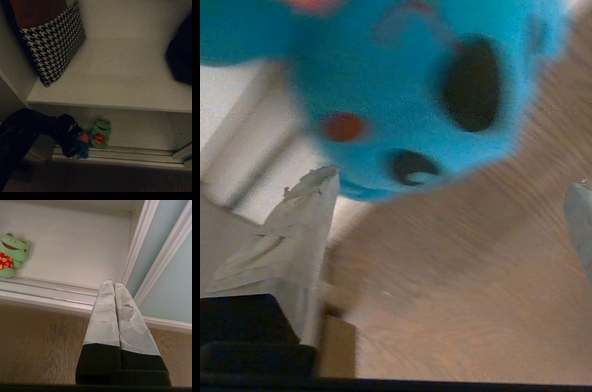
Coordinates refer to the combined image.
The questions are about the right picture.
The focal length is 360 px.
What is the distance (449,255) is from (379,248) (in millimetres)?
90

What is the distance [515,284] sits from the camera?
0.481m

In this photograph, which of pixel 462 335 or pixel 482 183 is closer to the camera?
pixel 482 183

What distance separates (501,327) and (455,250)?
0.176 meters

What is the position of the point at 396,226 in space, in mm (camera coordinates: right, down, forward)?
(0, 36, 416)

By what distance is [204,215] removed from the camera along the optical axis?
0.824 feet

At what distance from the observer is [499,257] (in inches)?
17.85

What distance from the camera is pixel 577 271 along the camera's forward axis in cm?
47.6

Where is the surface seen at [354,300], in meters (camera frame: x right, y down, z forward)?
(-0.054, 0.138, 0.468)

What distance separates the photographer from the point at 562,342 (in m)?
0.550

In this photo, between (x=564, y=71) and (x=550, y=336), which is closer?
(x=564, y=71)

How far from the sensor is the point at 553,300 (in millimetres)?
504

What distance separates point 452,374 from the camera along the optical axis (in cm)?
57.0

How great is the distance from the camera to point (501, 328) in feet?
1.722

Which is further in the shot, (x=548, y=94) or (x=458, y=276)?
(x=458, y=276)

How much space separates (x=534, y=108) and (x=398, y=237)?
0.210 metres

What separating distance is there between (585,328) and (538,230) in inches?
9.03
